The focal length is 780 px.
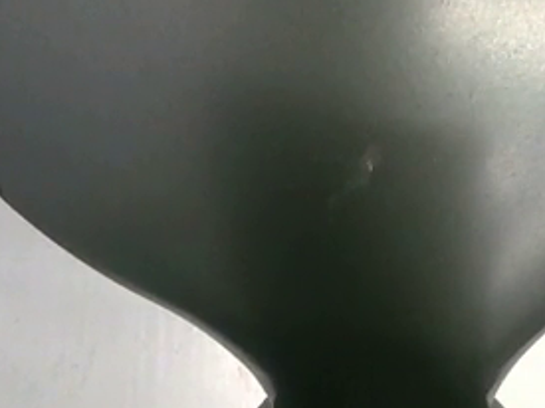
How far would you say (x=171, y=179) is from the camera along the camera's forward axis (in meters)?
0.095

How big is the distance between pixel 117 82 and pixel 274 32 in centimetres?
1.8

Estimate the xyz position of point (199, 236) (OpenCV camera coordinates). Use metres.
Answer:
(-0.009, 0.004, 0.098)

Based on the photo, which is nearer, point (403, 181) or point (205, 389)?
point (403, 181)

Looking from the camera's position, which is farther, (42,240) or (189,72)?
(42,240)

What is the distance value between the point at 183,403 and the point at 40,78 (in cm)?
22.4

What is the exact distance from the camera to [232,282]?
0.327 ft

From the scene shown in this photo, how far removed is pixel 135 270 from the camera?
10.4cm

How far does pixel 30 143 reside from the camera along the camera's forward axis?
97 millimetres

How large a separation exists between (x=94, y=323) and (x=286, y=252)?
0.707 ft

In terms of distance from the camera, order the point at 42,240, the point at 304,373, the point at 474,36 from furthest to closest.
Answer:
1. the point at 42,240
2. the point at 304,373
3. the point at 474,36

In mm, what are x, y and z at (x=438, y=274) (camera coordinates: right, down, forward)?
(20, 8, 93)

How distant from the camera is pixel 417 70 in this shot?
0.085 m

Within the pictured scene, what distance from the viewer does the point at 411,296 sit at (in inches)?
3.72

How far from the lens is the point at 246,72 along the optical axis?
87 mm

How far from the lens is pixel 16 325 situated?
29.2cm

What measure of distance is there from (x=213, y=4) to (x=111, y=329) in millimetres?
228

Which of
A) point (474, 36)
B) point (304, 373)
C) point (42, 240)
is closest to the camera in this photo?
point (474, 36)

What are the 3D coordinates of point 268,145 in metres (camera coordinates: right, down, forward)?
(-0.001, -0.006, 0.090)

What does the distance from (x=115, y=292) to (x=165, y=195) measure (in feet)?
0.688

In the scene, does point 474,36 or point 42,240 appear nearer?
point 474,36

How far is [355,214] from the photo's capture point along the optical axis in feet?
0.299
